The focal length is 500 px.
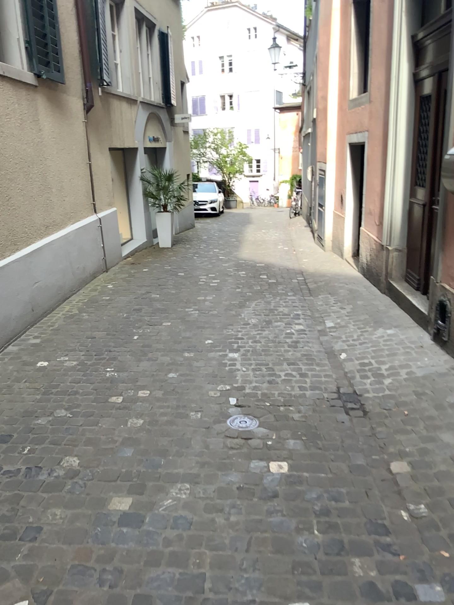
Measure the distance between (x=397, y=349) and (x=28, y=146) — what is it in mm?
3843

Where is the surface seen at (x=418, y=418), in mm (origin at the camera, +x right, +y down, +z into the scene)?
(1115, 710, 2912)

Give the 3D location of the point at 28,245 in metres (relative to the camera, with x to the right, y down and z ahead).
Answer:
(-1.89, -0.48, 4.80)

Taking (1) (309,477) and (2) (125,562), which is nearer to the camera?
(2) (125,562)

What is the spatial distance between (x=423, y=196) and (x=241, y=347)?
87.6 inches

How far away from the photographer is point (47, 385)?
11.5 feet

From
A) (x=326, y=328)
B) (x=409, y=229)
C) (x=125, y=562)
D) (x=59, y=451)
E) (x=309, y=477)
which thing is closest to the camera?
(x=125, y=562)

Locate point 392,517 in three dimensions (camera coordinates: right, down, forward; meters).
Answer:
(0.71, 0.95, 2.15)

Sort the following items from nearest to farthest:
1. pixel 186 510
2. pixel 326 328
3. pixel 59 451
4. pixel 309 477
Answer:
pixel 186 510, pixel 309 477, pixel 59 451, pixel 326 328

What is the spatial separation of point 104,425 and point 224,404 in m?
0.76

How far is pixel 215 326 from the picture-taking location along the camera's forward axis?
15.5 ft

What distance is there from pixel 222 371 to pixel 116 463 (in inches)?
51.9

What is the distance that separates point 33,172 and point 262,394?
3230 millimetres

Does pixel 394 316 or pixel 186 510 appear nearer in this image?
pixel 186 510

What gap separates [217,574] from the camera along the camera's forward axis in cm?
186

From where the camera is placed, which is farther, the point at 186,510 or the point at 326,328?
the point at 326,328

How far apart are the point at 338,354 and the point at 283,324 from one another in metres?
0.90

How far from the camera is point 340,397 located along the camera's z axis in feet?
10.7

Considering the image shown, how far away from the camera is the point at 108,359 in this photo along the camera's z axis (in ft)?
13.0

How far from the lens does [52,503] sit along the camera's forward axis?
225cm

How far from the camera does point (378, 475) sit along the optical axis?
245 cm

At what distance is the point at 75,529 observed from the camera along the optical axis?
209cm

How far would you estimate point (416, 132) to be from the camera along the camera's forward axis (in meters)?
4.78
